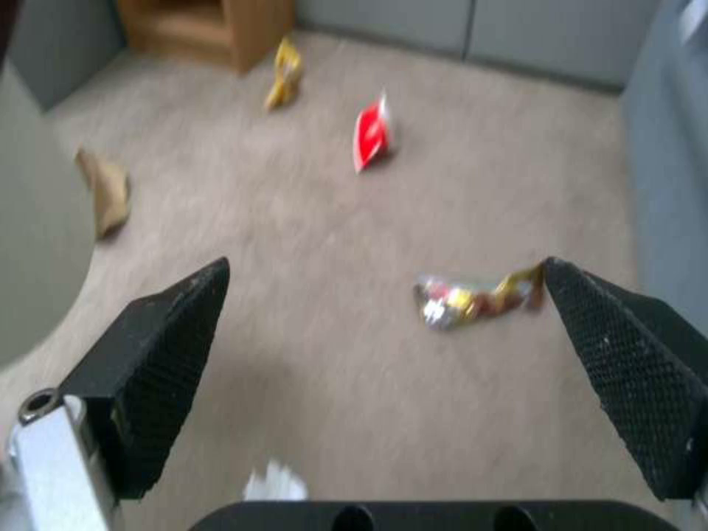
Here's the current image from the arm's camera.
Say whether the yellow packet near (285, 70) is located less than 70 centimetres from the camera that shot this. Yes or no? no
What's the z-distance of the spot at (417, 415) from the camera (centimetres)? 44.7
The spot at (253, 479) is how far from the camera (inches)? 16.4
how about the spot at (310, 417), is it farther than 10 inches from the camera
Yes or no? yes
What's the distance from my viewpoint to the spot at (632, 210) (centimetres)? 64.5
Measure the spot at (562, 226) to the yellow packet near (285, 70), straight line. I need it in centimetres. 70.0
